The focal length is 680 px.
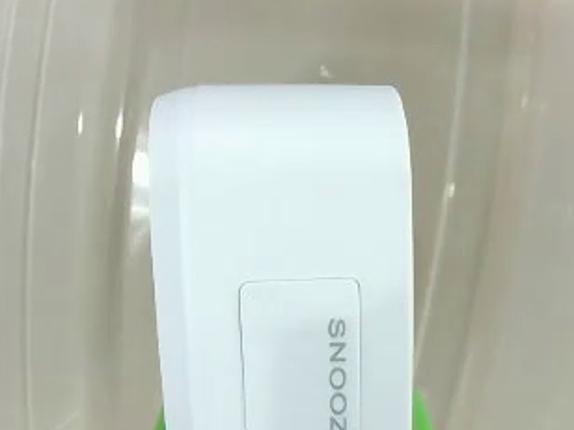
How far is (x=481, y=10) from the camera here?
0.888 ft

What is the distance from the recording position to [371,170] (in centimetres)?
10.8

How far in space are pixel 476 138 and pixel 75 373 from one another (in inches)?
8.11

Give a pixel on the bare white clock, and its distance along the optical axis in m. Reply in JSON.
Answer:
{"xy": [284, 283], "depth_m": 0.108}

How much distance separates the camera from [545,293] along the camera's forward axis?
249 millimetres

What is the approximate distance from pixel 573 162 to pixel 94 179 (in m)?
0.19

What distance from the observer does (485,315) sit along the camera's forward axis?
0.946 feet

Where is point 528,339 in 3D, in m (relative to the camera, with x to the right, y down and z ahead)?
(0.098, 0.050, 0.261)

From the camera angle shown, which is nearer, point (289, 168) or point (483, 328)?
point (289, 168)

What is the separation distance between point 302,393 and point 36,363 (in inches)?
8.73

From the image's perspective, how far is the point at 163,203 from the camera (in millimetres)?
108

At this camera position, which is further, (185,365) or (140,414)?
(140,414)

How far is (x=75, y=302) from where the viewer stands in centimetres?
28.9

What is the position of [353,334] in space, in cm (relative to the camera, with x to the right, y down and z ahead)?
(1.1, 1.9, 11.0)

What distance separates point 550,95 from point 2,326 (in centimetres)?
21.7

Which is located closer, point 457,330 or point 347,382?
point 347,382

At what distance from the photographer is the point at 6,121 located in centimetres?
18.9

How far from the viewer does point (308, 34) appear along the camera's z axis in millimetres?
274
